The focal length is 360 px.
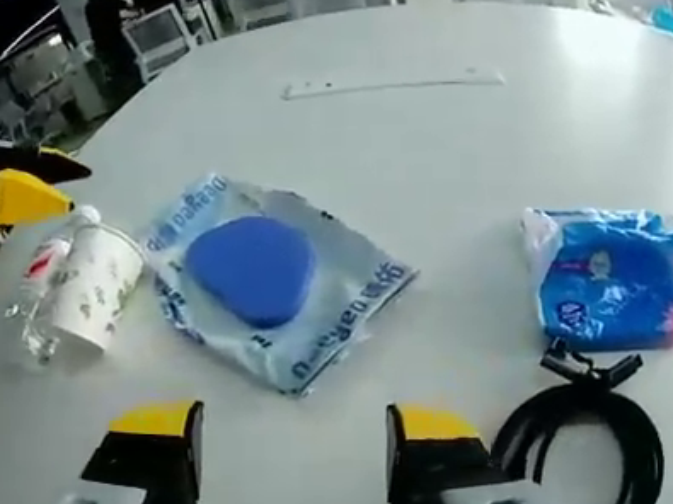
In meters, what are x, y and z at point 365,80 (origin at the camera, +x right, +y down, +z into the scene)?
(0.045, -0.231, 0.448)

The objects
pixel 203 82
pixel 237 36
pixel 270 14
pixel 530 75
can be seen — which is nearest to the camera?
pixel 530 75

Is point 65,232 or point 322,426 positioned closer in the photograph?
point 322,426

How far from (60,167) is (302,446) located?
0.251 meters

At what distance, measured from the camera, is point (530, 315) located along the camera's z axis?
0.623 feet

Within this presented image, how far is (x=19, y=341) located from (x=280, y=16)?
2.493 m

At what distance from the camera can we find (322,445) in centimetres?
16.4

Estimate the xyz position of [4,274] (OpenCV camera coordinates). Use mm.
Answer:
(-447, 33, 332)

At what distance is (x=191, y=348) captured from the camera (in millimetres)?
216

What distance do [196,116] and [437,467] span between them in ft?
1.787

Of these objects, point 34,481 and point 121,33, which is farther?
point 121,33

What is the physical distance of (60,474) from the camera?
156mm

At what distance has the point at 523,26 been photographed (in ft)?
1.844

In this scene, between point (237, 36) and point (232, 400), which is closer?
point (232, 400)

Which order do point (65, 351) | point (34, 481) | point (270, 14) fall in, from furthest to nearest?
point (270, 14) → point (65, 351) → point (34, 481)

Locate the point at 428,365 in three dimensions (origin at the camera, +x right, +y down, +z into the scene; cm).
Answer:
(5.1, 6.1, 18.4)

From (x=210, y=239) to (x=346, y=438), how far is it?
7.10 inches

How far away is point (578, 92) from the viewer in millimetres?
354

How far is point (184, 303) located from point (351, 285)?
119 mm

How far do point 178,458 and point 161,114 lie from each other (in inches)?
24.10

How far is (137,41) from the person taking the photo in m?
2.063

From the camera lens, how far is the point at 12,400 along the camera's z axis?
0.198 metres

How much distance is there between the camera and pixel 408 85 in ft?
1.371
